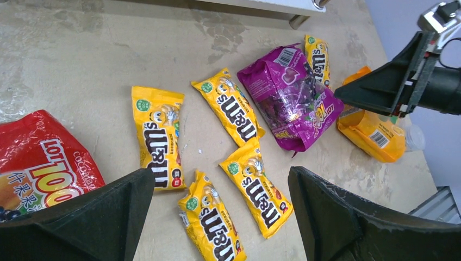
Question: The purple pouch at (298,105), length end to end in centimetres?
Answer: 14.7

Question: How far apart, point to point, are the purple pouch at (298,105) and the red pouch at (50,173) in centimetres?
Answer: 29.9

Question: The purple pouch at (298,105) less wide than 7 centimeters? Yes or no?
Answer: No

